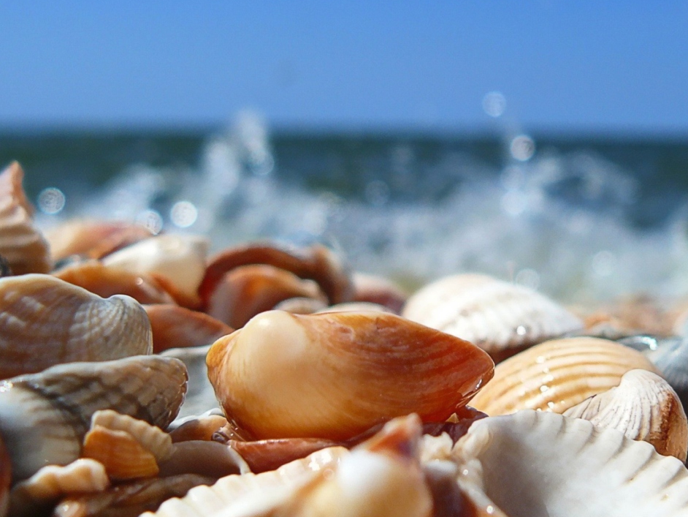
the orange seashell at pixel (341,372) longest dimension (inches) = 1.1
